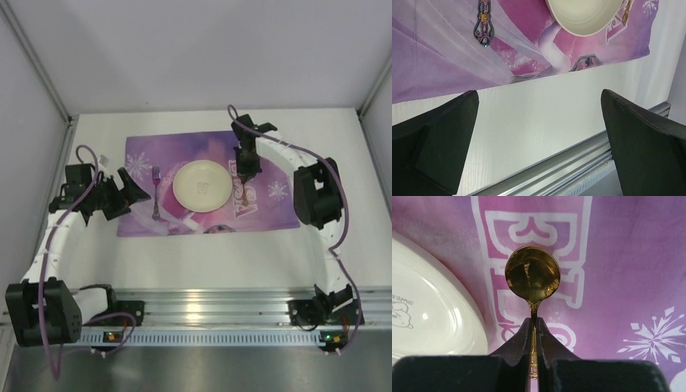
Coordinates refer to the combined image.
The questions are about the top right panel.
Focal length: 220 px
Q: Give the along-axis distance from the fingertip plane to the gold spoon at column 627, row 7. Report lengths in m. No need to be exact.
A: 0.30
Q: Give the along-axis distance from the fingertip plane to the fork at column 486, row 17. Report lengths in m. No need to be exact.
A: 0.12
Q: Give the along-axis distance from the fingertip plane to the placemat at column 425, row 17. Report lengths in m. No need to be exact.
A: 0.09
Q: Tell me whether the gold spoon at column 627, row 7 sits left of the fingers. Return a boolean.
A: false
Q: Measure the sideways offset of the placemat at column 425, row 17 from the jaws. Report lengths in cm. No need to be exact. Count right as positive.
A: -11
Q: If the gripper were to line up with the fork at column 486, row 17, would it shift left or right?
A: left
